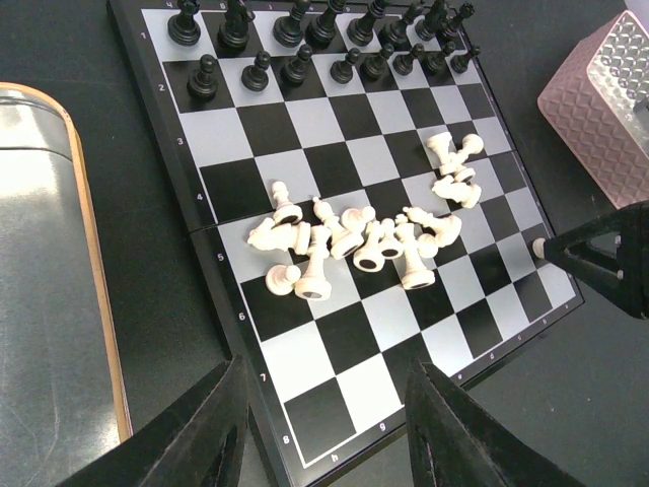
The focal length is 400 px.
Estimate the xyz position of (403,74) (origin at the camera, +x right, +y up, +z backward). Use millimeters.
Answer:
(56, 126, -291)

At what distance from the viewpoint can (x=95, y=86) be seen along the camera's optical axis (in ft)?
0.69

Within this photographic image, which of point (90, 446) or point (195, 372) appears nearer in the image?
point (90, 446)

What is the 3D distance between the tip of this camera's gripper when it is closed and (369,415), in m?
0.13

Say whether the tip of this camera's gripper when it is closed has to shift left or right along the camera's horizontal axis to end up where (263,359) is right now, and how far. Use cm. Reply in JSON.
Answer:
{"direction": "left", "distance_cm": 3.2}

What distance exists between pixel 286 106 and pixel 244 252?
3.78 inches

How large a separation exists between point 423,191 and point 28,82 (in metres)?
0.23

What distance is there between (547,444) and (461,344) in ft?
0.37

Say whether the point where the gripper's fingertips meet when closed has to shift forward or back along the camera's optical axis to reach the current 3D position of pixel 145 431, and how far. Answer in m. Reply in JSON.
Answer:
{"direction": "back", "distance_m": 0.036}

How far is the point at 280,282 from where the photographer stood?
200mm

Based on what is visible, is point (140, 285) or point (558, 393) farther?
point (558, 393)

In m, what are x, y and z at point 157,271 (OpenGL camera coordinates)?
(-0.085, -0.013, -0.199)

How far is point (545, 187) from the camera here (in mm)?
362

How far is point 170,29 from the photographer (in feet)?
0.71

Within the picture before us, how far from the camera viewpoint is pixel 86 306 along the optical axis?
180mm

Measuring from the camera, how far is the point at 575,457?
29.4 cm

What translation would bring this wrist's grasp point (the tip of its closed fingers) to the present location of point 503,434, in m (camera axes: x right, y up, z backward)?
(0.026, 0.005, 0.037)

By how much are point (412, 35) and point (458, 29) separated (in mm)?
61

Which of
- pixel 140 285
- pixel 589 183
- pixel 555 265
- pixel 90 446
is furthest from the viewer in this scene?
pixel 589 183

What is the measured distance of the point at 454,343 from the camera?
250mm

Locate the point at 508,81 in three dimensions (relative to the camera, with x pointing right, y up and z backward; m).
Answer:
(0.176, 0.159, -0.381)

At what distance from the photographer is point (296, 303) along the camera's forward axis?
0.694 feet

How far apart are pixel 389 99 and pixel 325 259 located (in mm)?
136

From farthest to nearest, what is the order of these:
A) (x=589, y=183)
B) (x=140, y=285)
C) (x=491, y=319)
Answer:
1. (x=589, y=183)
2. (x=491, y=319)
3. (x=140, y=285)

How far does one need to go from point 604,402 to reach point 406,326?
0.713ft

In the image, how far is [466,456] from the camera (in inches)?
2.22

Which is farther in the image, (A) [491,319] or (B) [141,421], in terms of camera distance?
(A) [491,319]
